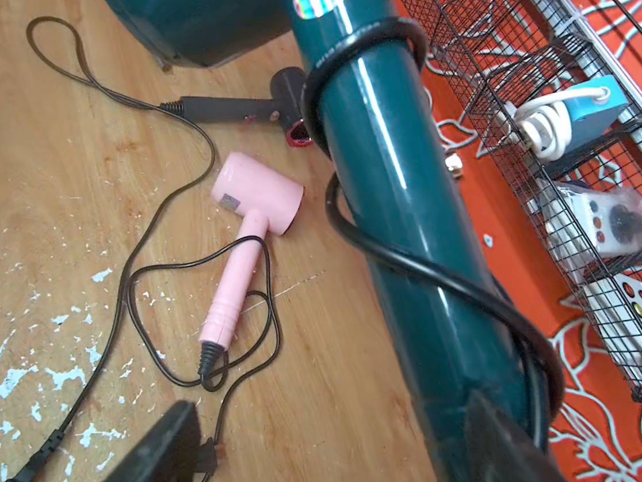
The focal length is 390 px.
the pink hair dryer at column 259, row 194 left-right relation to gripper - Left
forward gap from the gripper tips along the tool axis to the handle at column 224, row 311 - 26.9 centimeters
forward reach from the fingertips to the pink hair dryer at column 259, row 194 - 39.2 centimeters
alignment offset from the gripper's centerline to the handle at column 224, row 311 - Left: 12.4 centimeters, then down: 20.9 centimeters
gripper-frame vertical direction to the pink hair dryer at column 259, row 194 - Down
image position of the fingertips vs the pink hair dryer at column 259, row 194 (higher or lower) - Lower
